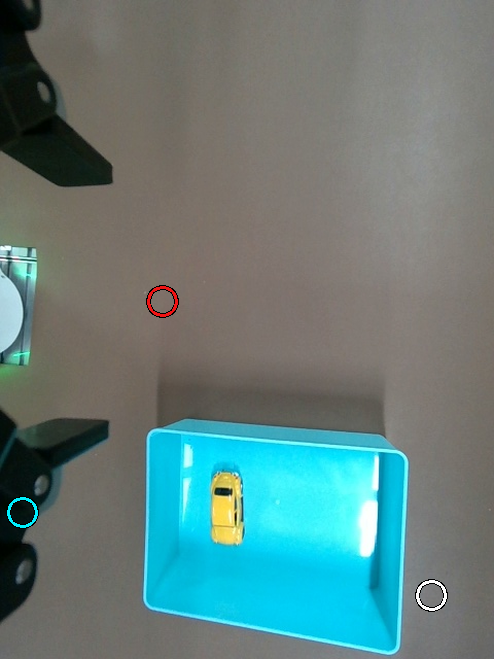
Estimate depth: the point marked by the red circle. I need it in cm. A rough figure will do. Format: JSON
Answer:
{"result_cm": 61}
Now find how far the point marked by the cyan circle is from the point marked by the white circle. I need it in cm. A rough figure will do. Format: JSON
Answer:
{"result_cm": 63}
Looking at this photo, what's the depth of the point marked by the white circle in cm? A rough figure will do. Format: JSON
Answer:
{"result_cm": 54}
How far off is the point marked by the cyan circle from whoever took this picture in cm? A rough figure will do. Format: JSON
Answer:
{"result_cm": 10}
